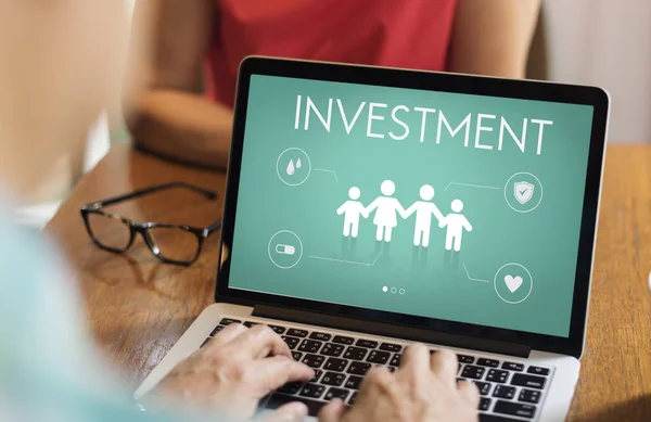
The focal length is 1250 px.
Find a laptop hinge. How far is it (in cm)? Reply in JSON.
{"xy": [392, 331], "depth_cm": 103.7}
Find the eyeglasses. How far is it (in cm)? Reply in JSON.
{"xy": [151, 232], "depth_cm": 126.5}
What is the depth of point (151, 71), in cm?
160.9
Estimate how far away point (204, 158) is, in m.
1.441
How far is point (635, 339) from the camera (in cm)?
106.2
